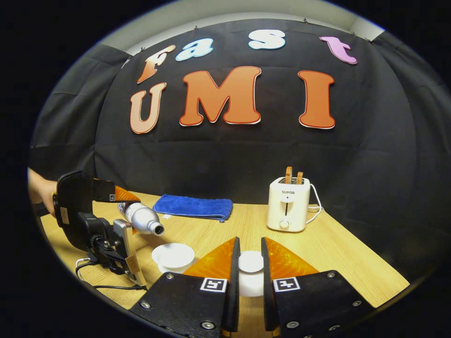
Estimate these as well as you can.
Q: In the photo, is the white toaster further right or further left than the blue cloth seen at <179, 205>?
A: right
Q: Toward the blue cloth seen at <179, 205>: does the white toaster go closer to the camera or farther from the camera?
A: farther
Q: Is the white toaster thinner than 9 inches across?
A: yes
